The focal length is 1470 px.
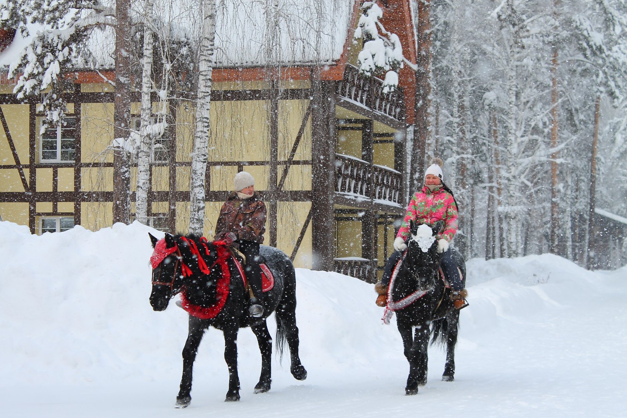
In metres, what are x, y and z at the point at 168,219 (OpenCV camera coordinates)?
(-3.82, 0.26, 38.55)

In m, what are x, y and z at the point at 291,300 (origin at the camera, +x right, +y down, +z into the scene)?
(-0.25, 1.02, 16.22)

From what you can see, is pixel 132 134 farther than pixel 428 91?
No

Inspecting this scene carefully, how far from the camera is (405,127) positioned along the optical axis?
50.3m

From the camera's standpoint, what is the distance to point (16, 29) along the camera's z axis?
131 feet

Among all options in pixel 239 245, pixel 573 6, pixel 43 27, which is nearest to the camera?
pixel 239 245

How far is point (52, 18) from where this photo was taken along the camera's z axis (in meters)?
32.6

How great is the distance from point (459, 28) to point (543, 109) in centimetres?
1396

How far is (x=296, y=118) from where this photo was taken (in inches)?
1466

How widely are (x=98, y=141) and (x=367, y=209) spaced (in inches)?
358

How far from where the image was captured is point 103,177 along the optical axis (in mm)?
28677

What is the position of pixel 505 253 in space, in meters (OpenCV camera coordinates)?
(9.24, 2.13, 70.65)

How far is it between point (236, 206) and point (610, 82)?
4958 cm

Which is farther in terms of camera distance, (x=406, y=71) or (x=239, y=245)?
(x=406, y=71)

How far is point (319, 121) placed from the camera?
1427 inches

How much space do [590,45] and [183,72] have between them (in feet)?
109

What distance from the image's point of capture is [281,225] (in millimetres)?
37311

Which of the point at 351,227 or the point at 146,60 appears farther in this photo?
the point at 351,227

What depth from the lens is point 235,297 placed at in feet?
45.3

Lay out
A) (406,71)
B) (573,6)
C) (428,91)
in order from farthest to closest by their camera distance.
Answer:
(573,6)
(406,71)
(428,91)

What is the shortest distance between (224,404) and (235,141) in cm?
2441

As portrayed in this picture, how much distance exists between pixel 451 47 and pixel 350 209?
11692mm

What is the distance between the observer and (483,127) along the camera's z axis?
75.1m
